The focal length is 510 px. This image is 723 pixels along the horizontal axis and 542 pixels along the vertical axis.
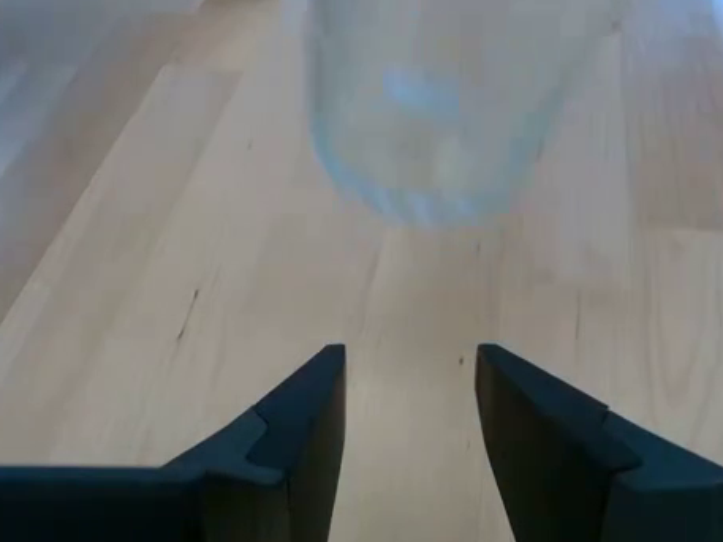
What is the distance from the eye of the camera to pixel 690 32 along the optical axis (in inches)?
9.87

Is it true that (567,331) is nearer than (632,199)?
Yes

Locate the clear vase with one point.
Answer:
[435,112]

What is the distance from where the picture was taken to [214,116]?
0.247 metres

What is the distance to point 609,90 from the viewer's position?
23.4cm

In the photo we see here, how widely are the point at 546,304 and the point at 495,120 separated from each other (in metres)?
0.093

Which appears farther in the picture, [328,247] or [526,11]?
[526,11]

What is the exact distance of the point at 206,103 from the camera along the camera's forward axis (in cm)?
25.3

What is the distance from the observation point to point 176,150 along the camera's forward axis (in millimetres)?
237

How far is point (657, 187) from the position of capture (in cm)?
20.3

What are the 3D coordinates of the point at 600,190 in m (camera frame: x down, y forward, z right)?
(-0.032, 0.204, 0.095)

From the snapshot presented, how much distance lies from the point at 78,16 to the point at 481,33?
0.237 m

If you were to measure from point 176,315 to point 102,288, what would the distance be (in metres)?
0.035

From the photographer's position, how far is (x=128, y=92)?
0.262 m

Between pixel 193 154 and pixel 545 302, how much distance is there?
0.540ft

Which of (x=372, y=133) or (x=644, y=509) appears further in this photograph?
(x=372, y=133)

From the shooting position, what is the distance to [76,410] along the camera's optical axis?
0.568 ft

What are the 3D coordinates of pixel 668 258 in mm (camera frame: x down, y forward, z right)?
(-5, 185, 112)
